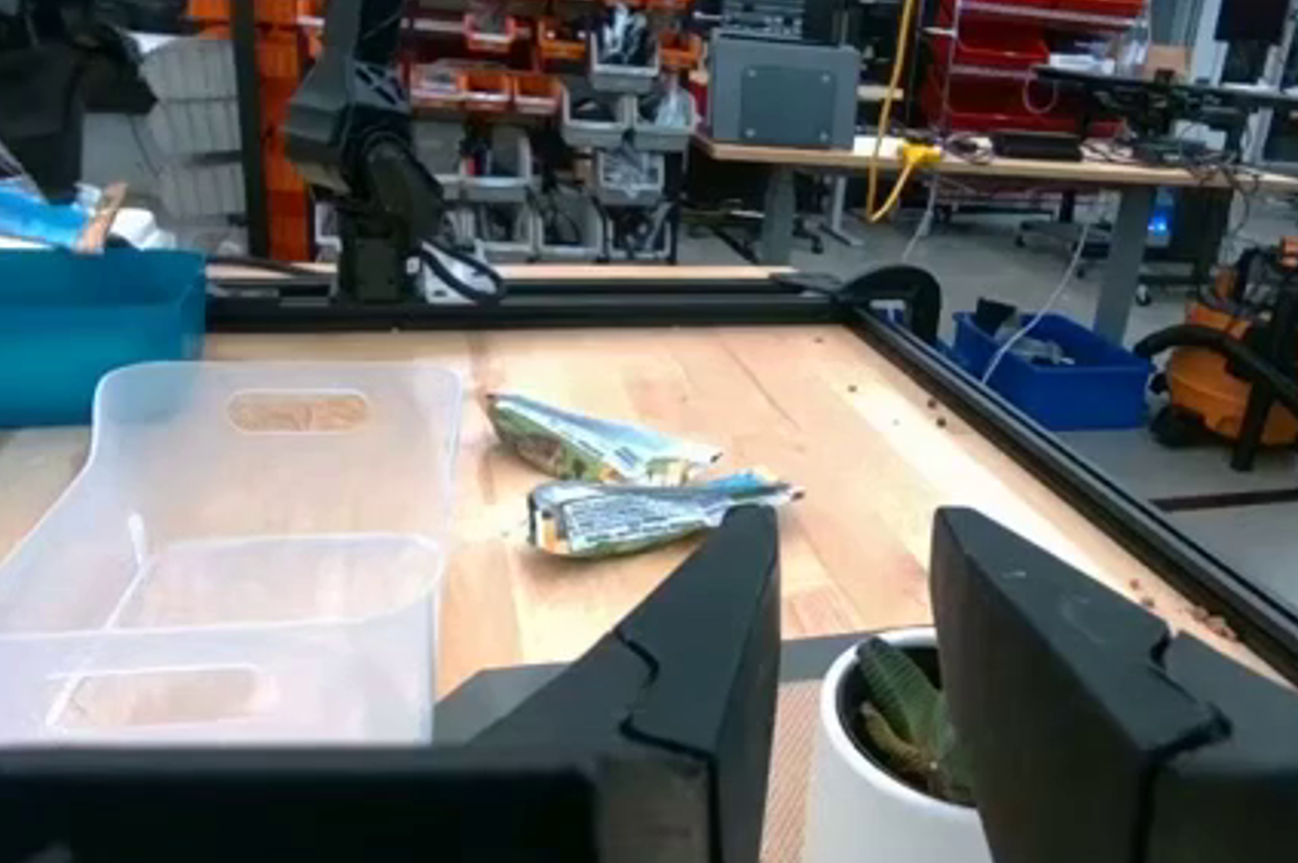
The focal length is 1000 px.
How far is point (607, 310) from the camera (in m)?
0.772
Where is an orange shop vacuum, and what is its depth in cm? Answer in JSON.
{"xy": [1262, 341], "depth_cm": 263.0}
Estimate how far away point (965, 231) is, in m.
4.672
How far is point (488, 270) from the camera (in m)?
0.762
